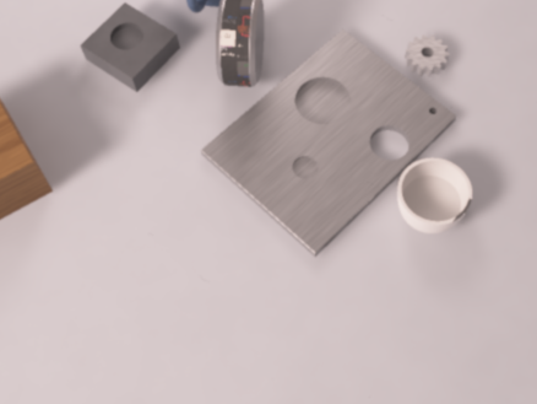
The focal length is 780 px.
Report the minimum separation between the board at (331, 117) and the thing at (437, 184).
approximately 0.009 metres
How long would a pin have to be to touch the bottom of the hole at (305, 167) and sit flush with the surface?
approximately 0.004 metres
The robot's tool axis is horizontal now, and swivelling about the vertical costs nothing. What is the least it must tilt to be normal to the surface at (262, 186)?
approximately 90 degrees
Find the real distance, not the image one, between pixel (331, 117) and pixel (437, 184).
approximately 0.118 metres
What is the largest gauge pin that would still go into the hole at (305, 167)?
approximately 0.023 metres
